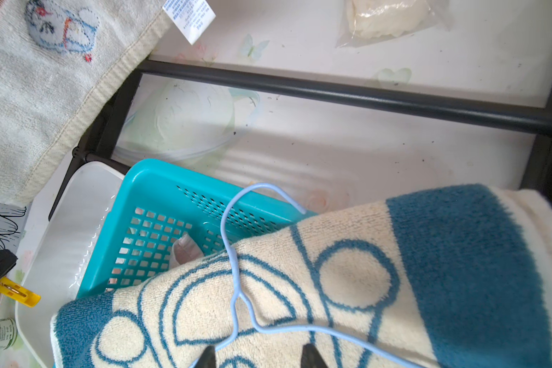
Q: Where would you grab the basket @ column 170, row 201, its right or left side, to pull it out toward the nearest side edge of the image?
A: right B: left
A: B: left
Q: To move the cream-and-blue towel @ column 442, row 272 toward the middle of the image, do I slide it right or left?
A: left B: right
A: A: left
